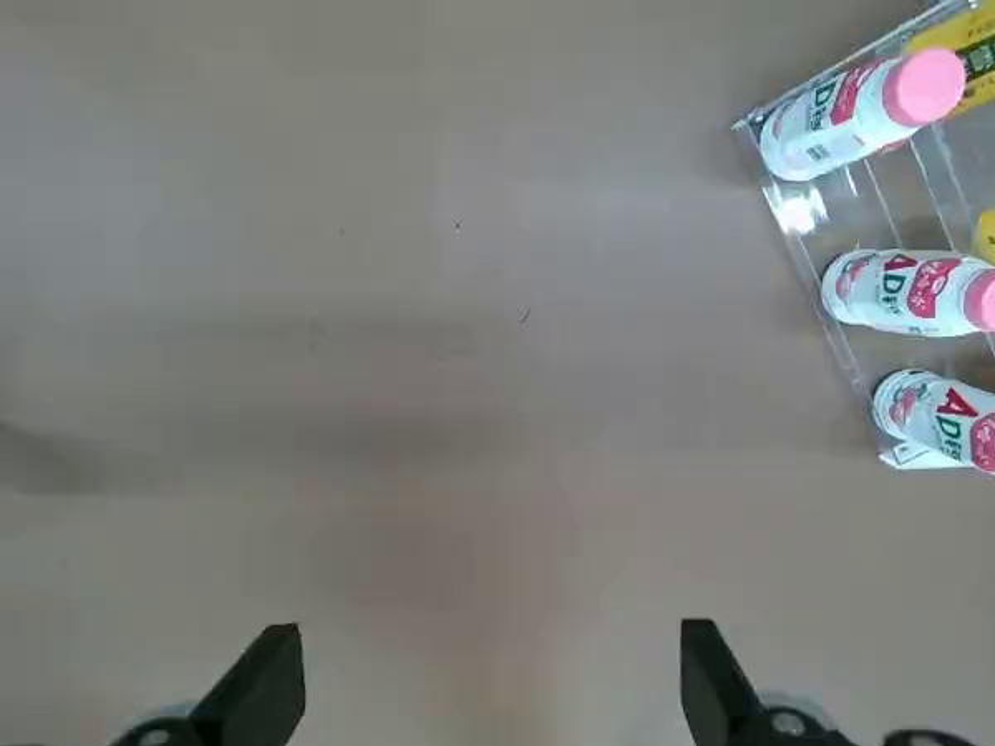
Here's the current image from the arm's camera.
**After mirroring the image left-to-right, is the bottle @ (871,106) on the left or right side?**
Left.

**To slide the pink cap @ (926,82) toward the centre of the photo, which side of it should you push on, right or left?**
Right.

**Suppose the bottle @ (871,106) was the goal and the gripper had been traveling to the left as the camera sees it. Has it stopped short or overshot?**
Overshot.

